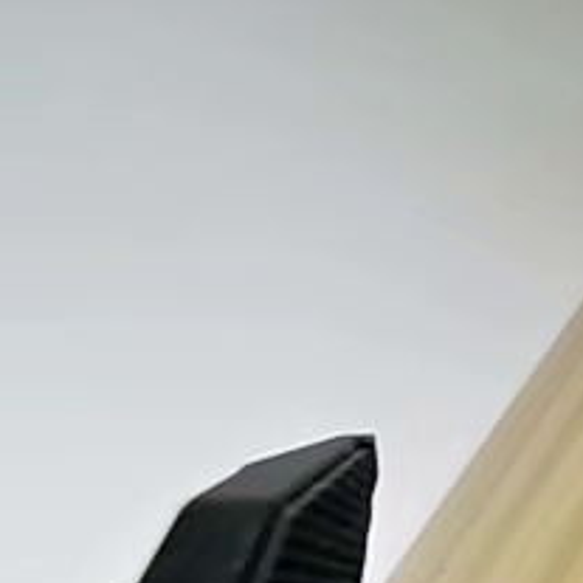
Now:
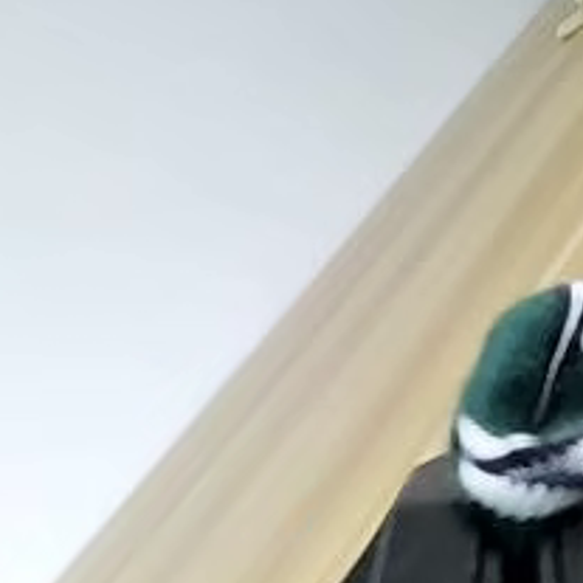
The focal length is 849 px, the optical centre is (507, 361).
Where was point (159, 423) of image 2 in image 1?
out of view
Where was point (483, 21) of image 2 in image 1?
out of view
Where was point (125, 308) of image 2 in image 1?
hidden
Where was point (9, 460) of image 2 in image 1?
out of view
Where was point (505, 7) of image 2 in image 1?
out of view
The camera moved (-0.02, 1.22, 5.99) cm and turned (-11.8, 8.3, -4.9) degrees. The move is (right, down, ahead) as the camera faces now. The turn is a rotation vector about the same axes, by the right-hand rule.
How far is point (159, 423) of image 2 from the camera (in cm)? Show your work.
Same point in image 1: out of view, so can't triangulate
Estimated depth ≈ 63.2 cm
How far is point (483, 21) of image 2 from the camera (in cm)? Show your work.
Same point in image 1: out of view, so can't triangulate
Estimated depth ≈ 80.6 cm
